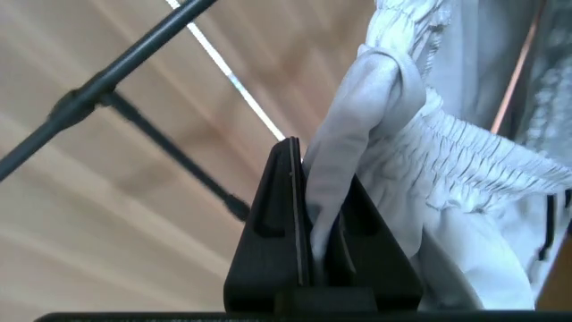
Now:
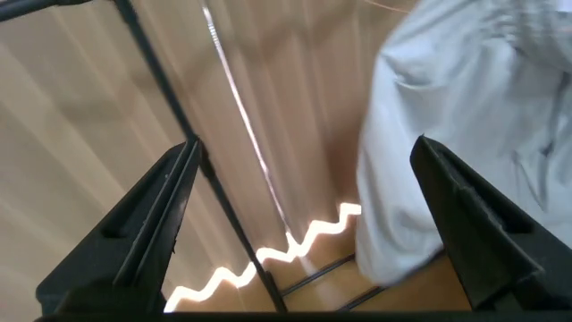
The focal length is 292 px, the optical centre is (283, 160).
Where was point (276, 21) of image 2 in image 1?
[291, 40]
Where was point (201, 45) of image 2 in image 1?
[221, 91]
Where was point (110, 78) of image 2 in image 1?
[149, 149]
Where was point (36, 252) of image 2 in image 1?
[137, 305]
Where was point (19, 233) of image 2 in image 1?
[120, 292]
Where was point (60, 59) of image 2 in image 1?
[104, 146]
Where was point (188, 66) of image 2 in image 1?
[215, 115]
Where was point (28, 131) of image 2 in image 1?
[99, 212]
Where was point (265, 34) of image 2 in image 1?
[283, 57]
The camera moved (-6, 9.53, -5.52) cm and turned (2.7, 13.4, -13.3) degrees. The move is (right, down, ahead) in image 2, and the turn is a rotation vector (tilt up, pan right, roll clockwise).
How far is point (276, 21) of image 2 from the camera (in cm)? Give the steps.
Same point in image 1: (291, 40)
Lens distortion: small
Without the rotation = (291, 40) rotated by (-2.7, -13.4, 13.3) degrees = (249, 52)
Disparity in y = 52 − 21 = 31 px
Pixels from centre = 52 − 160 = -108 px
Depth = (focal length × move down − pixels from centre × move ahead) / disparity = (292 × 9.53 − (-108) × (-5.52)) / 31 = (2782.76 − 596.16) / 31 = 2186.6 / 31 = 70.5 cm
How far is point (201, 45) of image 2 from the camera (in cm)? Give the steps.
Same point in image 1: (221, 91)
Lens distortion: small
Without the rotation = (221, 91) rotated by (-2.7, -13.4, 13.3) degrees = (164, 79)
Disparity in x = 164 − 201 = -37 px
Pixels from centre = 164 − 283 = -119 px
Depth = (focal length × move right − pixels from centre × move ahead) / disparity = (292 × (-6) − (-119) × (-5.52)) / (-37) = (-1752 − 656.88) / (-37) = -2408.88 / (-37) = 65.1 cm
